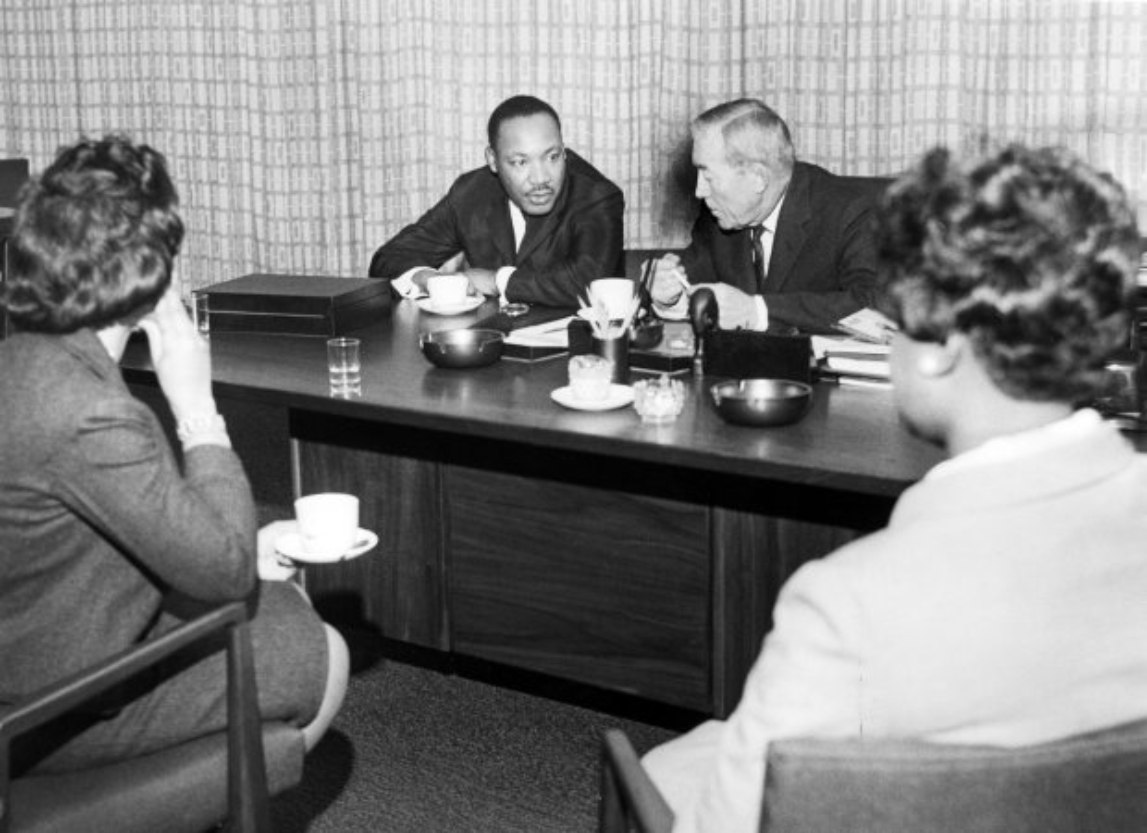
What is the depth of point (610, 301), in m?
2.967
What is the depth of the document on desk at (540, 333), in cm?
302.0
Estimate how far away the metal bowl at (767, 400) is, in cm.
237.9
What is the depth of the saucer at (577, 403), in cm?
254.6
